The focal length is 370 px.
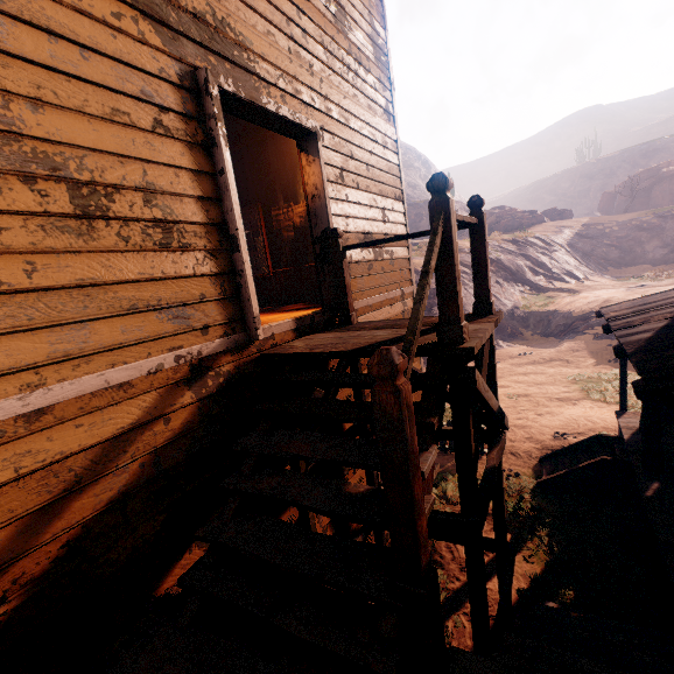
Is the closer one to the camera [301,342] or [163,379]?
[163,379]

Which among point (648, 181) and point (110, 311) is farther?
point (648, 181)

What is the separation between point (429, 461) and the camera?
7.37 feet

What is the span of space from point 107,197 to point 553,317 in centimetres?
2536

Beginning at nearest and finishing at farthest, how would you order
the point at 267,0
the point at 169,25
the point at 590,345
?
the point at 169,25 < the point at 267,0 < the point at 590,345

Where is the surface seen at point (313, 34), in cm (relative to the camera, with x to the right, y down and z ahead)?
(-30, -379, 484)

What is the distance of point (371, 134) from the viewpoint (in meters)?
6.22

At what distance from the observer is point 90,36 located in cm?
251

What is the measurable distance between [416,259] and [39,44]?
28.2 metres

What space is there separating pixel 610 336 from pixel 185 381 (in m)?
21.0

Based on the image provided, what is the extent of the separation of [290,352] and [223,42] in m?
2.91

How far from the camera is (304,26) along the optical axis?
4.69 meters

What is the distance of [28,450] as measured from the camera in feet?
6.81

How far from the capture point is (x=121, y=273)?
2.58 meters

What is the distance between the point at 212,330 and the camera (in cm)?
324

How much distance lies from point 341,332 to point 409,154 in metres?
83.2

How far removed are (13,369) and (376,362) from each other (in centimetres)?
198

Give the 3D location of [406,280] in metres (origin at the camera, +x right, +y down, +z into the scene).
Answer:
(1.35, -1.09, 7.33)

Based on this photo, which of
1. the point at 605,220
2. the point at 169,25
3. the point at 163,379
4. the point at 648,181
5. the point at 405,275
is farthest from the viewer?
the point at 648,181

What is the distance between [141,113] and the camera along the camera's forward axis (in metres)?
2.79

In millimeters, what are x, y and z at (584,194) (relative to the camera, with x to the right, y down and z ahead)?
(43940, -25233, 67225)

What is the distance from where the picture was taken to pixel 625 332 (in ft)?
21.5

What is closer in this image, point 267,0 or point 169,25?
point 169,25
